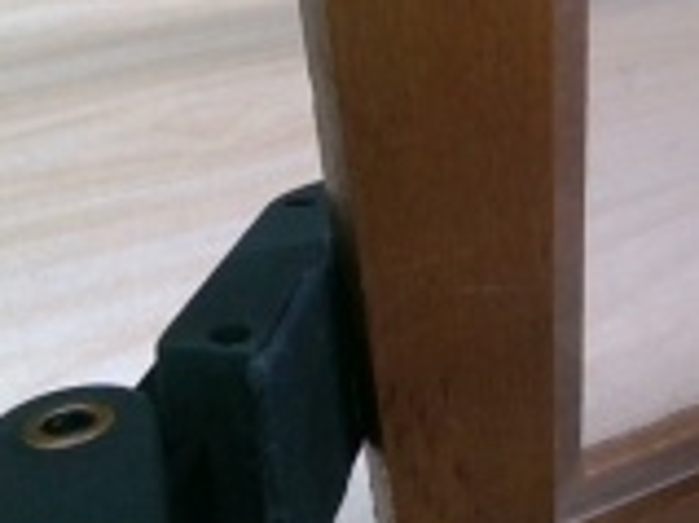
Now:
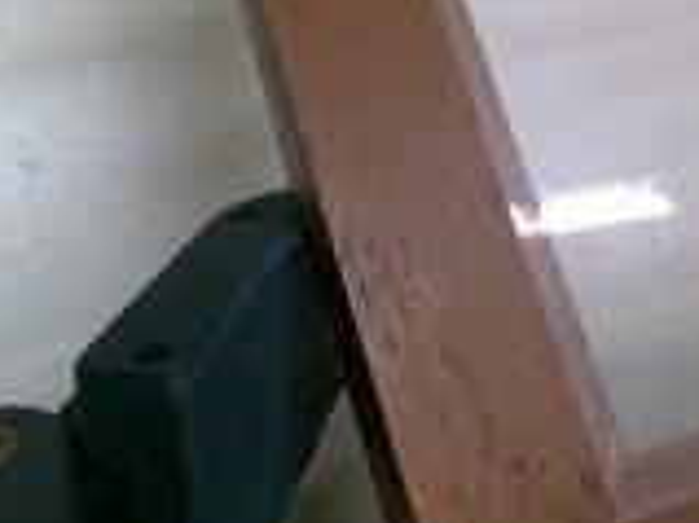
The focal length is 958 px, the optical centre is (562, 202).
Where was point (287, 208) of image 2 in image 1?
on the gripper
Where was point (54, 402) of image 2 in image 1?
out of view
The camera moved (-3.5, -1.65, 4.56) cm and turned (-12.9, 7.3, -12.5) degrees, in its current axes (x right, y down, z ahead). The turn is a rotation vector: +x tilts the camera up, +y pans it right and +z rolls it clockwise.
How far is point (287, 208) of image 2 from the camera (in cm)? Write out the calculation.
Match in image 1: it moves with the camera, so can't triangulate
Depth by eye ≈ 8.4 cm
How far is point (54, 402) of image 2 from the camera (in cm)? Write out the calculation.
Match in image 1: out of view, so can't triangulate
Depth by eye ≈ 10.7 cm
